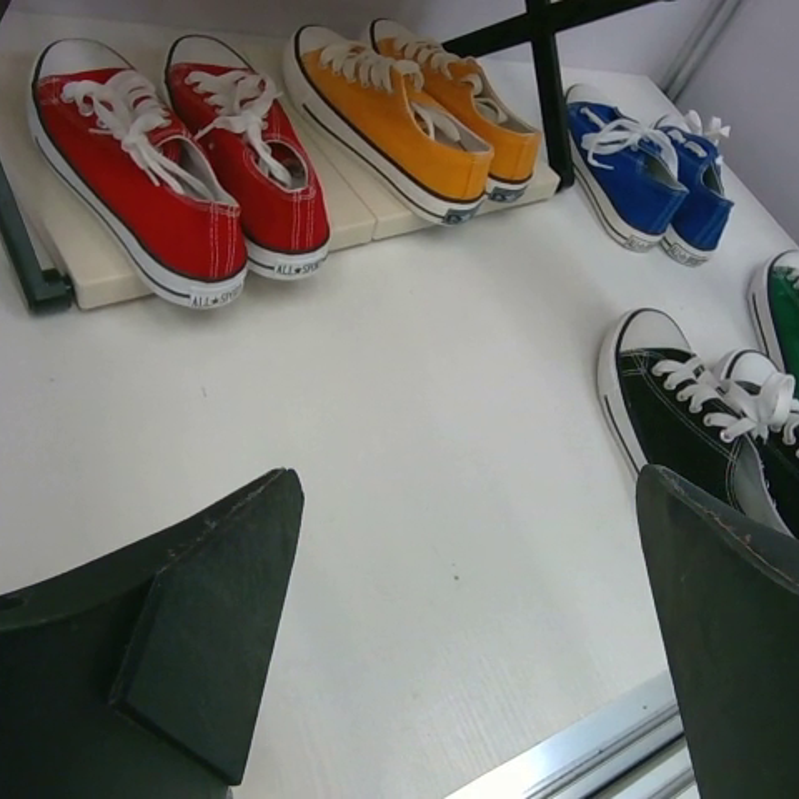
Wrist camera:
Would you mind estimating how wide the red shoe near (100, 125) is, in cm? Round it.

around 8 cm

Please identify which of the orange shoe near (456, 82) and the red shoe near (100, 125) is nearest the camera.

the red shoe

